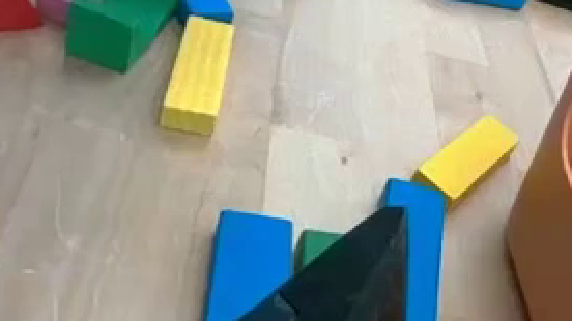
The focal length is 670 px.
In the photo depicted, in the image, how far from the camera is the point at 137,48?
341 mm

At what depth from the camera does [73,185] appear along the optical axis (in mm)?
290

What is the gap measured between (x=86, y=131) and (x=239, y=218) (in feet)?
0.265

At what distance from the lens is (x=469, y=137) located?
34.8 cm

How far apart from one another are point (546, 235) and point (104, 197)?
7.02 inches

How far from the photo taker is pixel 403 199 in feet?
0.998

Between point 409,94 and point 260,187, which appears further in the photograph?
point 409,94

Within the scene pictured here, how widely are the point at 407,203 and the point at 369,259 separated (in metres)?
0.222

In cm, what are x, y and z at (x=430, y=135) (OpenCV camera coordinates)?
(7.9, -1.3, 36.2)

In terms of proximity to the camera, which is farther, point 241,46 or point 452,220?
point 241,46

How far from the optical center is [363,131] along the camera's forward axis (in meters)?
0.351

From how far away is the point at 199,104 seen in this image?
1.041 feet

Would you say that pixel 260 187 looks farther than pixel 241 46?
No

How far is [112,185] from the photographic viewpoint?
0.966 feet

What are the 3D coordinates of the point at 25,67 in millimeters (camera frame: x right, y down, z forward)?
(-112, -42, 328)

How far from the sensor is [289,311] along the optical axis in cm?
7.3

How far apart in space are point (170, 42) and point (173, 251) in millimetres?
128

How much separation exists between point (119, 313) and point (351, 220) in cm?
10.4

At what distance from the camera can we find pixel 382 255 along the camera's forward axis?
0.283 ft

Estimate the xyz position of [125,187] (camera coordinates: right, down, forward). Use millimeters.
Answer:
(-62, 10, 295)

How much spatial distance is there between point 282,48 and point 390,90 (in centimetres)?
6.5
